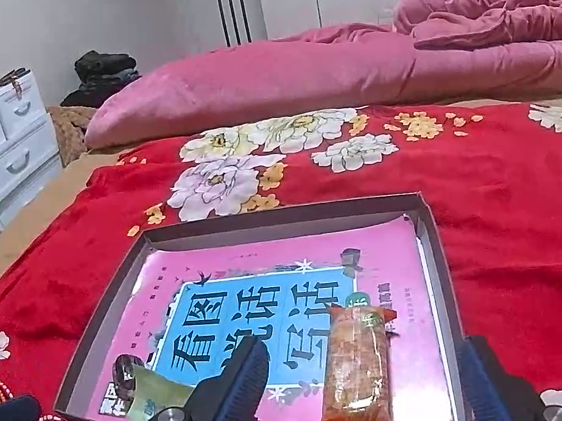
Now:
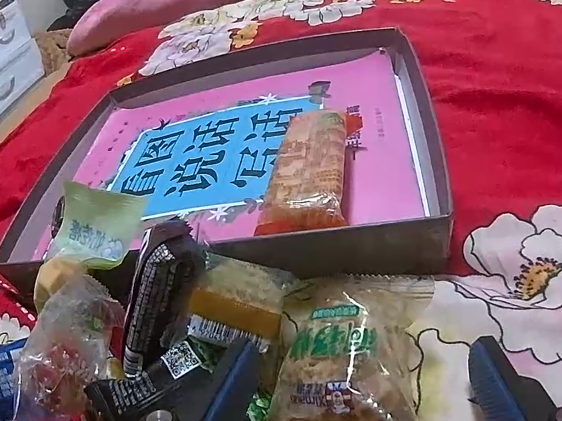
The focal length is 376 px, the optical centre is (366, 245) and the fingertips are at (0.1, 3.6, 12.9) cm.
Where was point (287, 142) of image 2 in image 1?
[335, 340]
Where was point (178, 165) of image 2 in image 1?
[228, 334]
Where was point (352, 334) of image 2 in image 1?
out of view
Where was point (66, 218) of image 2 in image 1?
[139, 394]
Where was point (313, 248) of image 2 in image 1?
out of view
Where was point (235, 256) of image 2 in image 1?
out of view
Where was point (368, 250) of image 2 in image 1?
out of view
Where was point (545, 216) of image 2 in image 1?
[553, 400]
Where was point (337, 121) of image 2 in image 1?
[377, 321]
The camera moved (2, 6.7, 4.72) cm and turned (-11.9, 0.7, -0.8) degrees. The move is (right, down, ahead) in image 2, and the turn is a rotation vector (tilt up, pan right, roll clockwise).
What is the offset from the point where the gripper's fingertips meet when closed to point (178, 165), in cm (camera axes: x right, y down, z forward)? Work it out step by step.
Same point in image 1: (228, 334)
Lens distortion: too large to triangulate
Depth: about 23.7 cm
Right of the camera: about -13.3 cm
Down from the camera: about -5.7 cm
From the fingertips = (right, down, depth) - fingertips = (-13.3, -5.7, 23.7) - (0.1, 3.6, 12.9) = (-13.4, -9.3, 10.8) cm
Between the fingers? no
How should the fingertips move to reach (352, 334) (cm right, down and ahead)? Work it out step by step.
Same point in image 1: out of view, so can't triangulate
Depth: about 11.8 cm
Right of the camera = (x - centre x) * depth / focal length = (352 - 366) * 11.8 / 376 = -0.4 cm
Down from the camera = (y - centre y) * depth / focal length = (334 - 245) * 11.8 / 376 = 2.8 cm
From the fingertips = (right, down, depth) - fingertips = (-0.4, 2.8, 11.8) - (0.1, 3.6, 12.9) = (-0.5, -0.8, -1.1) cm
Between the fingers? maybe
